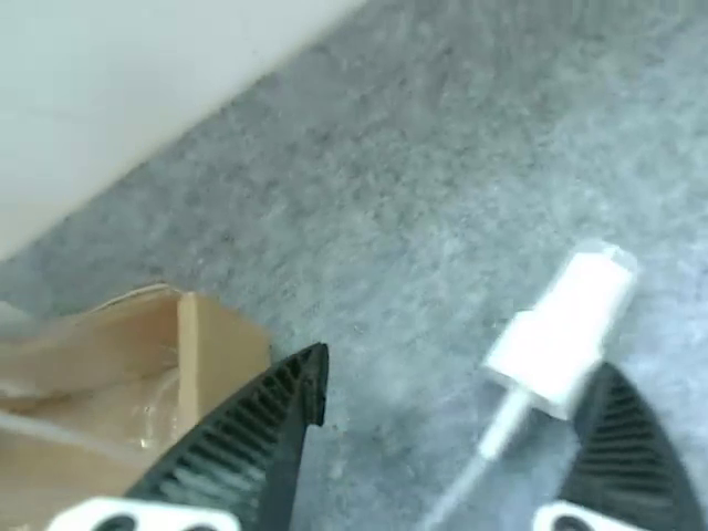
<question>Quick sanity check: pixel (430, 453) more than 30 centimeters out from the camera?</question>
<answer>no</answer>
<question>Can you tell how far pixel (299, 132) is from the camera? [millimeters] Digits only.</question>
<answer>200</answer>
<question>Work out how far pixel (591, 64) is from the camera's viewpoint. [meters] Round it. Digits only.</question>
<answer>0.16</answer>
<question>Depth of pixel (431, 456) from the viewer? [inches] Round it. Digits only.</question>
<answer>5</answer>
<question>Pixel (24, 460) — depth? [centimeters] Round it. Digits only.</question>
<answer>19</answer>
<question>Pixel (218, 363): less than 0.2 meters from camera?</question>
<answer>yes</answer>
